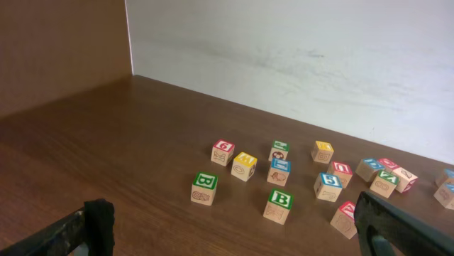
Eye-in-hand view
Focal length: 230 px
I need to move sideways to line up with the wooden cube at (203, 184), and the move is 32 millimetres to the left.
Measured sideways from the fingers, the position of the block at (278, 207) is 66 millimetres to the right.
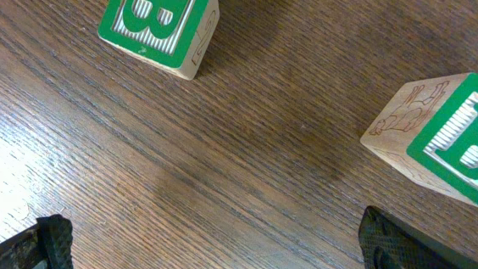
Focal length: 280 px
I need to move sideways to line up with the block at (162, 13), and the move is 14 millimetres to the left.
